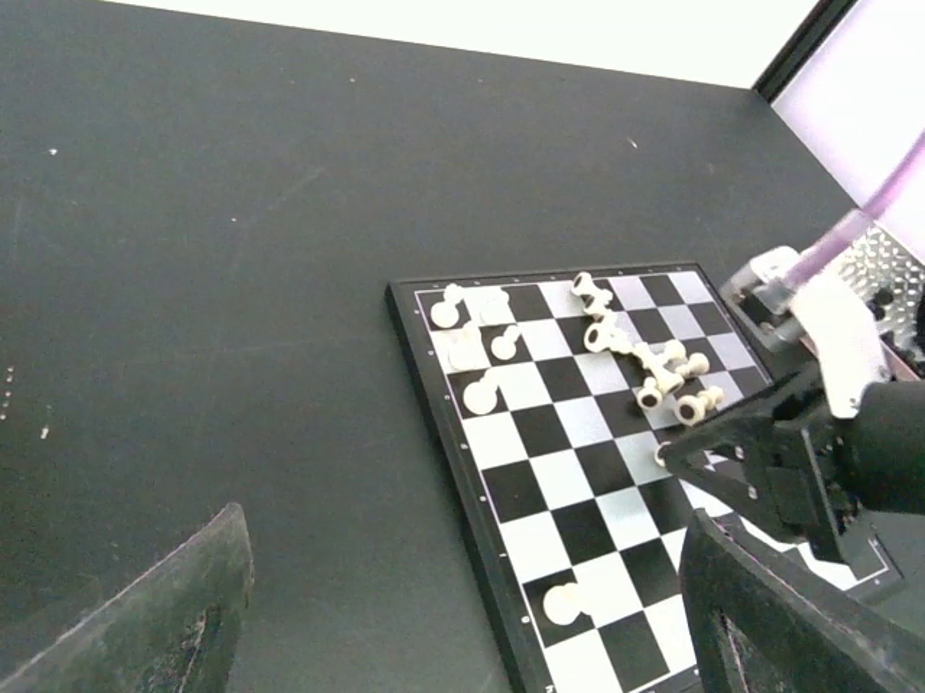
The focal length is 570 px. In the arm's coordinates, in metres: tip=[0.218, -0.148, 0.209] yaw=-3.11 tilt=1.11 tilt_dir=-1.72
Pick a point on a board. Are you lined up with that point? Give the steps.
Board: at (567, 497)
Spot straight below the gripper: (320, 677)
Gap right in the picture ≈ 0.122 m
Gap up in the picture ≈ 0.093 m
Picture right, in the arm's axes = (cos(yaw), sin(yaw)) = (cos(-3.11), sin(-3.11)) = (-1.000, -0.032)
Picture up, in the arm's axes = (-sin(yaw), cos(yaw)) = (0.032, -1.000)
Move = gap right * picture right + gap up * picture up = 0.122 * (-1.000, -0.032) + 0.093 * (0.032, -1.000) = (-0.119, -0.097) m
New position = tip + move = (0.218, -0.148) + (-0.119, -0.097) = (0.099, -0.245) m
Distance to move = sqrt((-0.119)^2 + (-0.097)^2) = 0.154 m
Lined up (within 0.02 m)? 0.154 >= 0.02, so no
